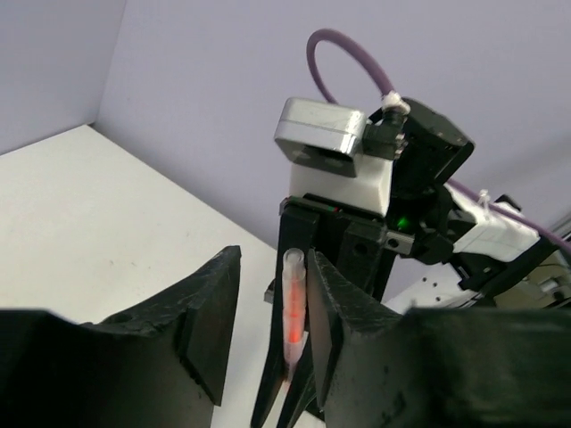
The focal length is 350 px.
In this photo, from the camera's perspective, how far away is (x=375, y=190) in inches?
7.54

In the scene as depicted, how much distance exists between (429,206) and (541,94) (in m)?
0.512

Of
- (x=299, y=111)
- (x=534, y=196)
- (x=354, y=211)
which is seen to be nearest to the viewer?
(x=299, y=111)

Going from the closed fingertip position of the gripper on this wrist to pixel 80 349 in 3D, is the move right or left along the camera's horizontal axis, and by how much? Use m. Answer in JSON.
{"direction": "left", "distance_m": 0.017}

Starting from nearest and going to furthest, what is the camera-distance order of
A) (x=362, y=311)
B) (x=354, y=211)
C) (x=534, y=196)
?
(x=362, y=311)
(x=354, y=211)
(x=534, y=196)

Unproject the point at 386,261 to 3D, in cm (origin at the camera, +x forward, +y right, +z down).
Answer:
(21.3, 6.2, 2.7)

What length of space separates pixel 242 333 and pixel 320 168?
21.19 inches

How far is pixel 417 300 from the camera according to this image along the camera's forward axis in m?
0.551

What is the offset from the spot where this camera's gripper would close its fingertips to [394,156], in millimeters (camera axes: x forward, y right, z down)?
(24, 60, -47)

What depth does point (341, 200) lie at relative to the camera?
0.204 metres

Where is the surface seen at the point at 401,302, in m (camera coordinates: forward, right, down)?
(0.570, 0.190, 0.139)

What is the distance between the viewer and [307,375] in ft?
0.619

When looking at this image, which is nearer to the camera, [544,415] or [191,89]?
[544,415]

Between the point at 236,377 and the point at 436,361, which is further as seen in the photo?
the point at 236,377

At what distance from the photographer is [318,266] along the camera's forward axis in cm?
12.1

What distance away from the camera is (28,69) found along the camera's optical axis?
1.989ft

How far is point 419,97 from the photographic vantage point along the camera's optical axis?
66.6cm

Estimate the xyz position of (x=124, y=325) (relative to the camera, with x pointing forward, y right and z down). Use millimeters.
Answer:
(65, -30, 20)

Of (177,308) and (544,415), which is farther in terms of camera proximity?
(177,308)

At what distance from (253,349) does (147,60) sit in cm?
65.5

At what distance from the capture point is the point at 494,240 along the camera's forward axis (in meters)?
0.395

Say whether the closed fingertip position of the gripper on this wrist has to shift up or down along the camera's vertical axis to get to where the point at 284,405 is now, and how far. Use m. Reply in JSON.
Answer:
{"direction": "down", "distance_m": 0.084}

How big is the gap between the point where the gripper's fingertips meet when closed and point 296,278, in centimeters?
4.0

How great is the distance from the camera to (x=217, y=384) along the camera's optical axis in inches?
3.92

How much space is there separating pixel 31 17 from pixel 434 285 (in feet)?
2.502

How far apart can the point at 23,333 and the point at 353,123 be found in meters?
0.151

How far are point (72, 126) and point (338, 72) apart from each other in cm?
61.4
